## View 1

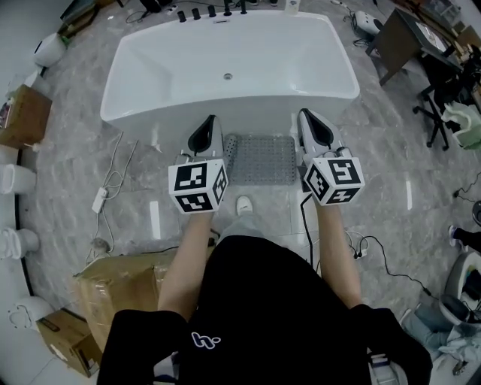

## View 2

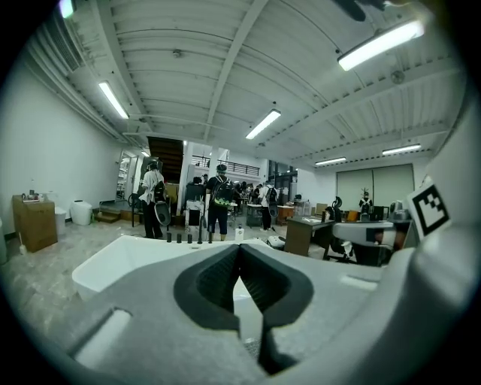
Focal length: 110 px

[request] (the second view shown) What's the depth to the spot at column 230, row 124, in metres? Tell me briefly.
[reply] About 2.63 metres.
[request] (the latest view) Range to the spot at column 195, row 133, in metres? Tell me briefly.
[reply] Looks like 3.02 metres.
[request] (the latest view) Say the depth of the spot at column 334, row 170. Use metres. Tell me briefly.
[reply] 4.26 metres.
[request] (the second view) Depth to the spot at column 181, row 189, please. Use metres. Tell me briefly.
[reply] Close to 3.16 metres.
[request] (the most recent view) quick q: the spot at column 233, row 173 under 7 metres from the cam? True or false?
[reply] True
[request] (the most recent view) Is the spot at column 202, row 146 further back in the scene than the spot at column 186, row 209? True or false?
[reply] True
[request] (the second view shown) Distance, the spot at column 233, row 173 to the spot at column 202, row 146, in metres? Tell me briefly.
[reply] Roughly 1.59 metres in a straight line.
